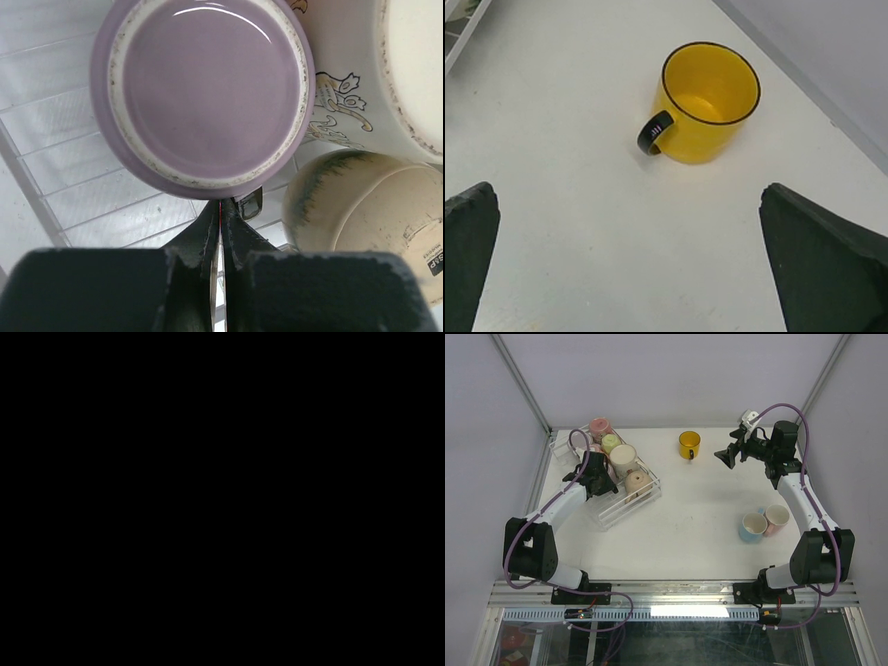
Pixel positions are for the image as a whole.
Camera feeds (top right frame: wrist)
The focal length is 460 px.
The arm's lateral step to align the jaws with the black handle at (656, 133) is 2.0 cm right.
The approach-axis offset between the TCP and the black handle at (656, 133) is 16.9 cm.
